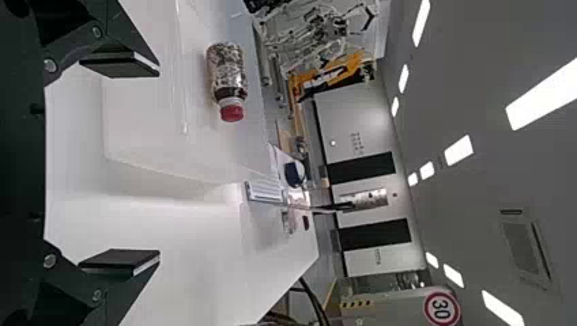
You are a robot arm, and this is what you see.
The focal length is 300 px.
Find the depth of the bottle at 227,78. In inches, please. Roughly is fine. Use a full sentence.
The camera depth at the bottle at 227,78 is 19 inches.
distance camera point 206,67
In inches, please. Roughly is fine. Use a full sentence.
The estimated depth of point 206,67 from the camera is 20 inches.
What's the distance to point 240,91 from the camera position (inches)? Roughly is fine. Use a full sentence.
Looking through the camera, point 240,91 is about 19 inches away.
Give an estimate of the distance between point 206,67 and point 240,91. In inches, please. Roughly is fine. Use a full sentence.
distance from point 206,67 to point 240,91 is roughly 3 inches
